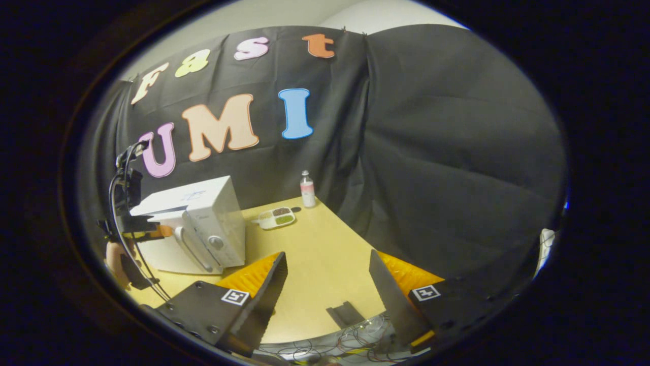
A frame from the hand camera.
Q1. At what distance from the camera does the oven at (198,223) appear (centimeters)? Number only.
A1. 30.1

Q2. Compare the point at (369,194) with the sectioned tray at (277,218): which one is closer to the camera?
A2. sectioned tray at (277,218)

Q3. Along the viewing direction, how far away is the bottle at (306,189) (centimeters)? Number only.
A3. 74.4

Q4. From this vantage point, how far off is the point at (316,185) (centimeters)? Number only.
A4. 94.0

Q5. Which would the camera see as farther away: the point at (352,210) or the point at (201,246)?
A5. point at (352,210)

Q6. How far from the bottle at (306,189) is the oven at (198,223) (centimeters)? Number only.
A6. 50.7

